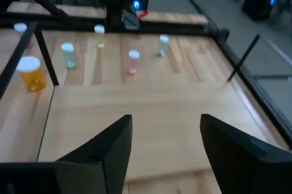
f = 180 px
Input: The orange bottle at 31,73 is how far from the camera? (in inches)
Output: 14.5 in
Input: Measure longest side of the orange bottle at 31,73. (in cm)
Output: 7.8 cm
